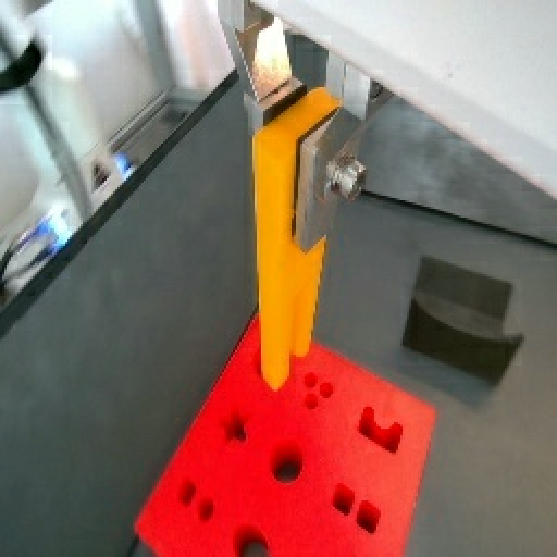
### What's the camera's distance to point 179,403, in mm? Return JSON.
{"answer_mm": 427}

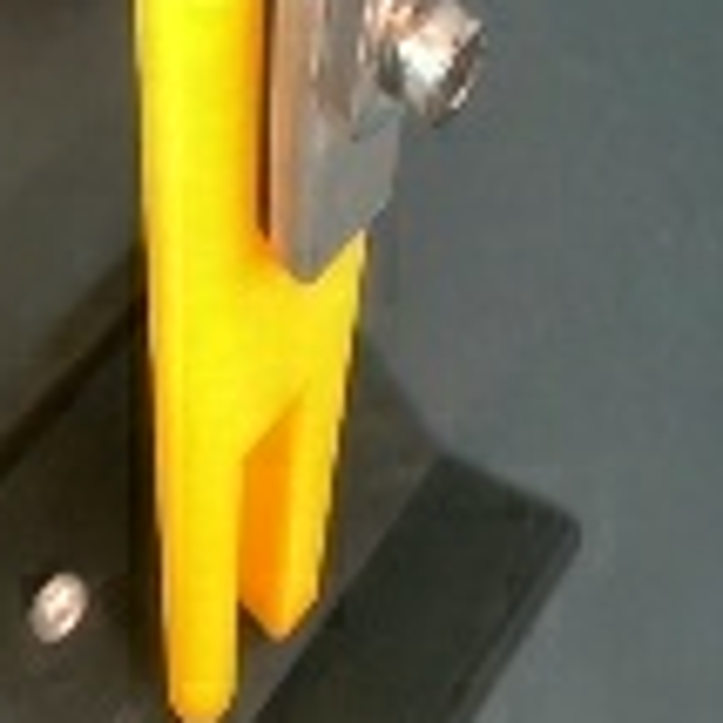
### What's the camera's distance to point 293,489, in mm? Return JSON.
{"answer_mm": 201}

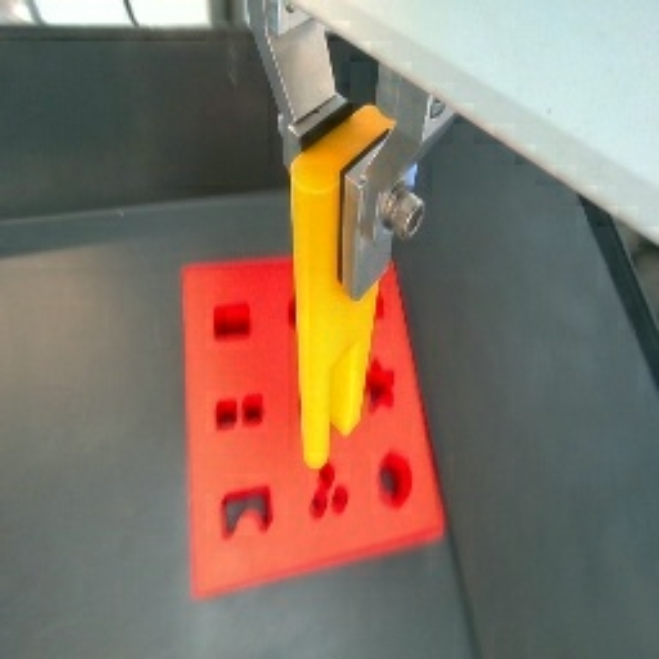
### What's the camera's distance to point 485,377, in mm? Return JSON.
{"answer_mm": 425}

